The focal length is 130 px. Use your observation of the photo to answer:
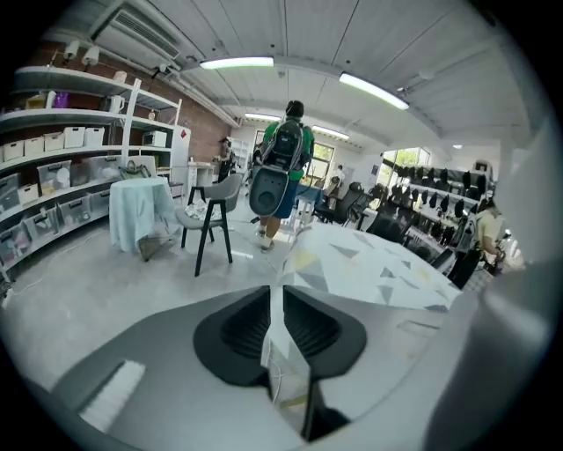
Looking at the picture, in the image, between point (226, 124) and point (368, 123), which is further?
point (226, 124)

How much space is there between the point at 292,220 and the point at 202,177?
306.3 cm

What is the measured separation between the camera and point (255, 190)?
118.6cm

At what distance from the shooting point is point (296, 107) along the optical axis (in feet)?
3.44

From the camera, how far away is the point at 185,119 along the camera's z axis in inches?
98.69

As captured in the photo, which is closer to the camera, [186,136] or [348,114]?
[186,136]

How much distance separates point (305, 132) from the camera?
1.09 m

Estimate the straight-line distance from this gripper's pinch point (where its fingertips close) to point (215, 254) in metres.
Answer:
1.41

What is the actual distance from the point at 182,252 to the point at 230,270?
57.5 cm

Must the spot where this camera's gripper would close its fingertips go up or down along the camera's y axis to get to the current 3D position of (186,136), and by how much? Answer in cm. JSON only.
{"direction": "up", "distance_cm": 194.0}

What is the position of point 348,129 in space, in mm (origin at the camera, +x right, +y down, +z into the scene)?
(2153, -2852, 3289)

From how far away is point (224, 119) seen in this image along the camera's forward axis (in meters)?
4.05

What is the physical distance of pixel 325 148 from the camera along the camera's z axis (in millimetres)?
5014

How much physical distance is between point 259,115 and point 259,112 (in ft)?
1.10

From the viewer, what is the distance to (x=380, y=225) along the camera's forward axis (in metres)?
1.46

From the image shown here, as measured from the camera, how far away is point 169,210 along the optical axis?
3.308 feet

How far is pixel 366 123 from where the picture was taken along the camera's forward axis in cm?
282.4

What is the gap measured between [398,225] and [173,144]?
395.8 centimetres

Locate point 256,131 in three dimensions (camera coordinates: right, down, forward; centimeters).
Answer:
(-92.6, -375.3, 478.4)

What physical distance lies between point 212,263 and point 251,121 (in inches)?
227.14

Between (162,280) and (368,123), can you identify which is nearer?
(162,280)

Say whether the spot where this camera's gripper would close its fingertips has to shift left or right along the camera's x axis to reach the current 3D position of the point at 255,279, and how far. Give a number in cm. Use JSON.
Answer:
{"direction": "left", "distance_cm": 22.0}

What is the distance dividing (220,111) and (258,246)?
14.960 feet

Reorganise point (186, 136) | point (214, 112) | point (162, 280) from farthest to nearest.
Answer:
1. point (214, 112)
2. point (186, 136)
3. point (162, 280)

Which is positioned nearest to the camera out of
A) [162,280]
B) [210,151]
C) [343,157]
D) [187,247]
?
[162,280]

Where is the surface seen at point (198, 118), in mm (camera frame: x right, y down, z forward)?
(-2418, -3129, 2976)

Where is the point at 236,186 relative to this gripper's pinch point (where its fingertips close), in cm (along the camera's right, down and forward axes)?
(-37.3, -36.3, 96.9)
